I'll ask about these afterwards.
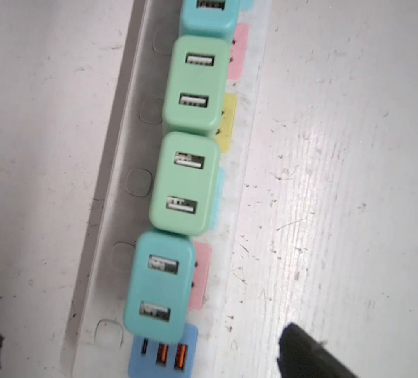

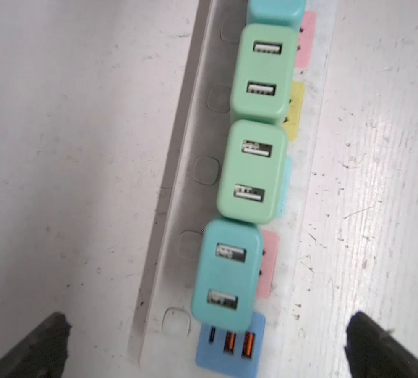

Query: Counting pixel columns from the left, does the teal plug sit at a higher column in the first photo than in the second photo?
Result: no
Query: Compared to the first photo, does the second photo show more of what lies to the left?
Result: yes
